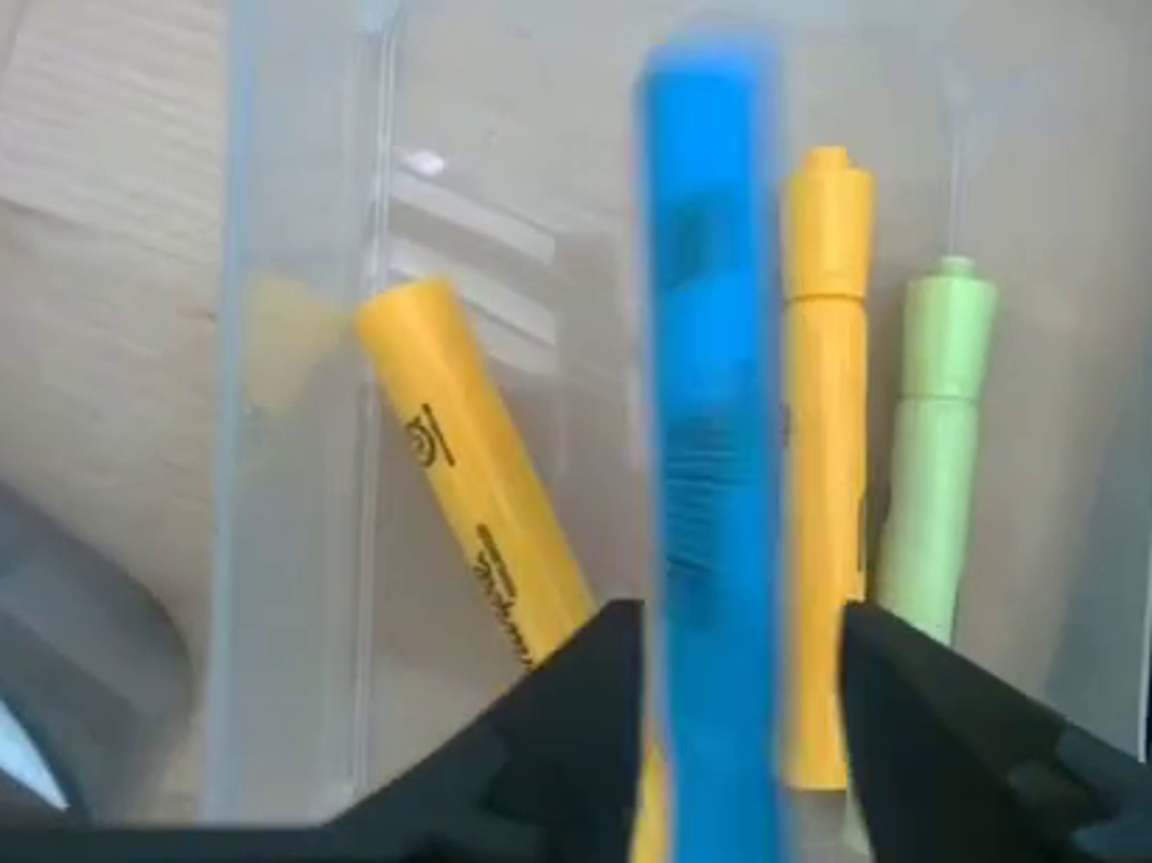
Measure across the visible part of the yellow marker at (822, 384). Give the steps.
Real span ≈ 12.1 cm
Edge pixels: (811, 788), (830, 147)
Span in pixels = √((830 - 811)² + (788 - 147)²) = 641 px
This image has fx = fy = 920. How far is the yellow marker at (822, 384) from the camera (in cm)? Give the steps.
Distance = focal length × real span / span in pixels = 920 × 12.1 / 641 = 17.4 cm
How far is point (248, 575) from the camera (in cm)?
16.6
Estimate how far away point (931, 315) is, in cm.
17.8
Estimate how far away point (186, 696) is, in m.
0.164
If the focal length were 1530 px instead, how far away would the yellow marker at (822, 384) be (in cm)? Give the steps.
Distance = focal length × real span / span in pixels = 1530 × 12.1 / 641 = 28.9 cm
